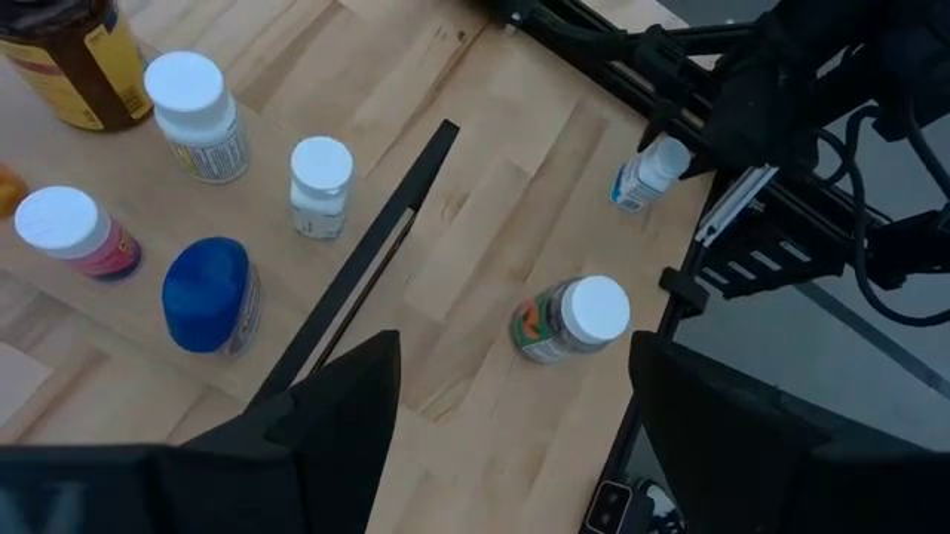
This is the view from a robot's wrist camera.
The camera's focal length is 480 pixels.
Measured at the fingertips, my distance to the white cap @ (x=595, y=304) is 265 mm.
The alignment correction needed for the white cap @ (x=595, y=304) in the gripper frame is 78 mm right and 92 mm down.
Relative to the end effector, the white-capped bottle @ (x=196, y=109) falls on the left.
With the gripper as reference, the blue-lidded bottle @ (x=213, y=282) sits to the left.
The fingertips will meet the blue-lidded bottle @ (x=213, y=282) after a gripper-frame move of 160 mm left, 42 mm down and 153 mm forward.
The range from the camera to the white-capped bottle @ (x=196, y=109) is 290 mm.
